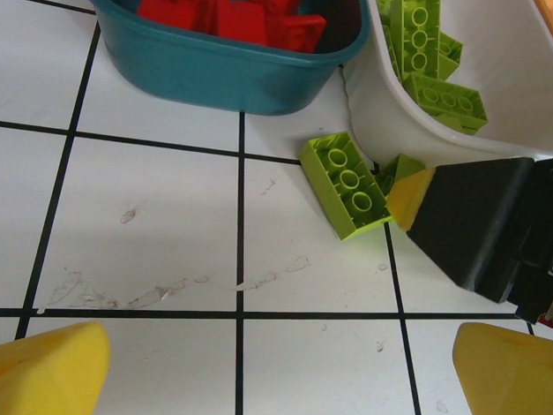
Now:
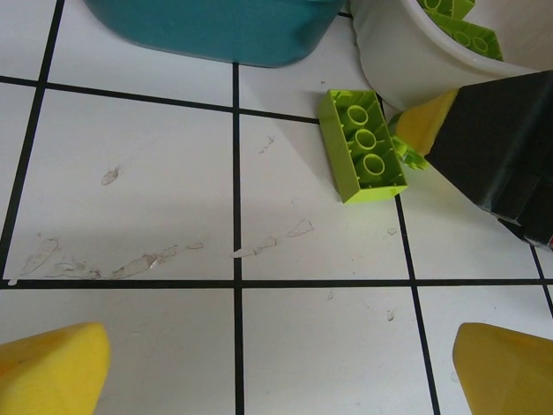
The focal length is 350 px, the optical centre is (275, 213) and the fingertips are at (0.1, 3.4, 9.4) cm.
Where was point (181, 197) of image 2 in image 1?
[190, 235]
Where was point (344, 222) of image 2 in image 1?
[338, 258]
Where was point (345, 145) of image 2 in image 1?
[333, 188]
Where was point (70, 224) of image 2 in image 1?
[92, 259]
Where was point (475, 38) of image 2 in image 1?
[460, 98]
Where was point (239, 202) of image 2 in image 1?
[242, 240]
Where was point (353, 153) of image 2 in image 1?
[341, 194]
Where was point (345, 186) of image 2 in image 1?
[340, 225]
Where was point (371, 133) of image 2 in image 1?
[353, 172]
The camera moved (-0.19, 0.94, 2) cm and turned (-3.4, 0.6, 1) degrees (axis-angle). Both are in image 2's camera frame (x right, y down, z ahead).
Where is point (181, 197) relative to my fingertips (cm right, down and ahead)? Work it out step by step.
Match in image 1: (190, 235)
Lens distortion: small
Corrected for the turn = (190, 235) rotated by (3.4, -0.6, -1) degrees = (187, 216)
Shift in y = 216 − 197 = 19 px
Pixels from centre = 216 − 213 = 3 px
Depth = (focal length × move down − pixels from centre × move ahead) ÷ shift = (350 × 0.94 − 3 × 2) ÷ 19 = (329 − 6) ÷ 19 = 323 ÷ 19 = 17.0 cm
Right of the camera = (x − centre x) × depth ÷ focal length = (181 − 275) × 17.0 ÷ 350 = -4.6 cm
Down from the camera = (y − centre y) × depth ÷ focal length = (197 − 213) × 17.0 ÷ 350 = -0.8 cm
From the fingertips = (right, down, depth) − fingertips = (-4.6, -0.8, 17.0) − (0.1, 3.4, 9.4) = (-4.7, -4.2, 7.6) cm
Between the fingers? no
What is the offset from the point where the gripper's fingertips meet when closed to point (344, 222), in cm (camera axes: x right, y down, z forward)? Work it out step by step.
Match in image 1: (338, 258)
Lens distortion: small
Corrected for the turn = (338, 258) rotated by (3.4, -0.6, -1) degrees = (334, 236)
Shift in y = 236 − 222 = 14 px
Pixels from centre = 236 − 213 = 23 px
Depth = (focal length × move down − pixels from centre × move ahead) ÷ shift = (350 × 0.94 − 23 × 2) ÷ 14 = (329 − 46) ÷ 14 = 283 ÷ 14 = 20.2 cm
Right of the camera = (x − centre x) × depth ÷ focal length = (344 − 275) × 20.2 ÷ 350 = 4.0 cm
Down from the camera = (y − centre y) × depth ÷ focal length = (222 − 213) × 20.2 ÷ 350 = 0.5 cm
From the fingertips = (right, down, depth) − fingertips = (4.0, 0.5, 20.2) − (0.1, 3.4, 9.4) = (3.9, -2.9, 10.8) cm
Between the fingers? no
